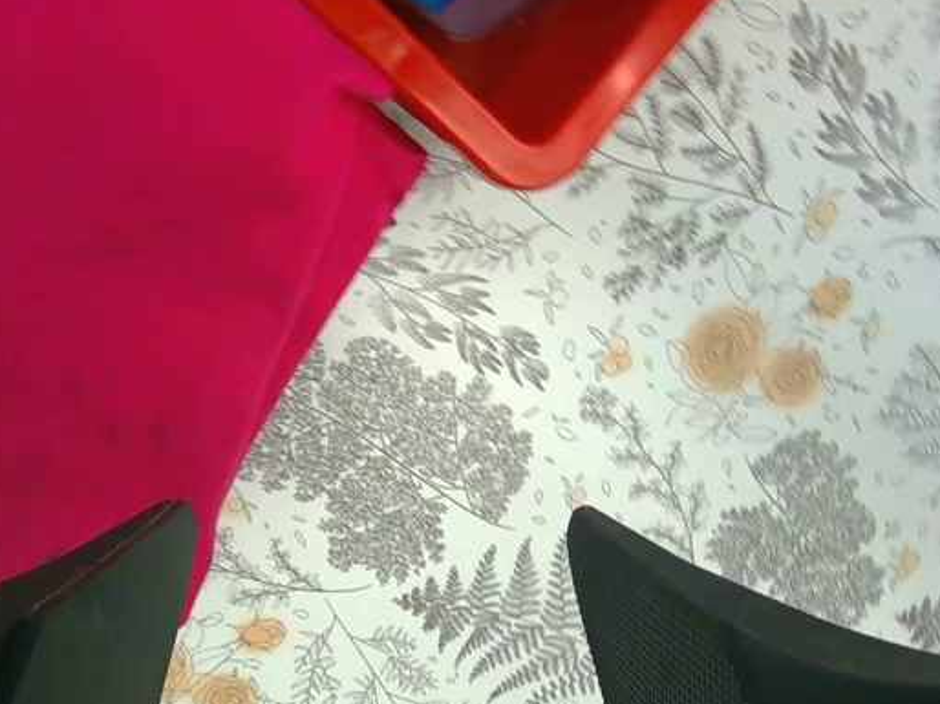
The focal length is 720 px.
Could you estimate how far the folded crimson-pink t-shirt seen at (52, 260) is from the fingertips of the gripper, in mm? 128 mm
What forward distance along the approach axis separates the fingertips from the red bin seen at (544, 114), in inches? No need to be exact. 5 in
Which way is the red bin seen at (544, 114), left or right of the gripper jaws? right
